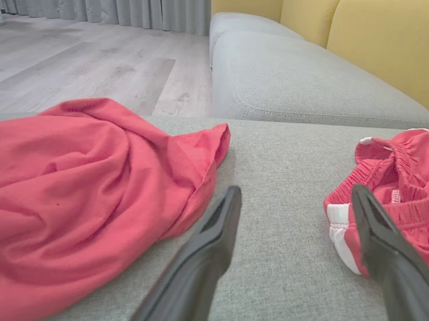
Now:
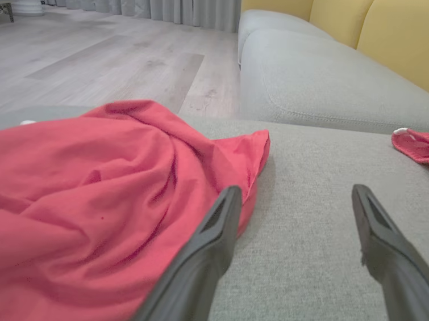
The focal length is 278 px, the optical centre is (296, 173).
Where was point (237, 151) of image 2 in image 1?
[198, 145]
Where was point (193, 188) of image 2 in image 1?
[147, 176]
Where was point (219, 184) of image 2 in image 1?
[176, 173]
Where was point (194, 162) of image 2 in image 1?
[149, 153]
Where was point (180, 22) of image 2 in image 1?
[149, 27]
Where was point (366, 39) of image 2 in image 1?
[335, 38]
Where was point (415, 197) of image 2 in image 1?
hidden
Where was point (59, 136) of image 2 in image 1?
[16, 134]
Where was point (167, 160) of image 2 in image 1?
[121, 151]
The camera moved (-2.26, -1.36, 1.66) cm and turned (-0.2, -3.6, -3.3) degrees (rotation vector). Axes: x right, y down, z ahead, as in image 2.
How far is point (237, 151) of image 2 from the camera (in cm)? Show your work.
Match in image 1: (198, 145)
Lens distortion: small
Without the rotation = (198, 145) rotated by (0.2, 3.6, 3.3) degrees = (219, 140)
Parallax in x = 219 − 237 = -18 px
Pixels from centre = 219 − 296 = -77 px
Depth = (focal length × move right − pixels from centre × move ahead) / parallax = (278 × (-2.26) − (-77) × 1.66) / (-18) = (-628.28 − (-127.82)) / (-18) = -500.46 / (-18) = 27.8 cm
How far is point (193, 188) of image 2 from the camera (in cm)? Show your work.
Match in image 1: (147, 176)
Lens distortion: small
Without the rotation = (147, 176) rotated by (0.2, 3.6, 3.3) degrees = (169, 167)
Parallax in x = 169 − 193 = -24 px
Pixels from centre = 169 − 296 = -127 px
Depth = (focal length × move right − pixels from centre × move ahead) / parallax = (278 × (-2.26) − (-127) × 1.66) / (-24) = (-628.28 − (-210.82)) / (-24) = -417.46 / (-24) = 17.4 cm
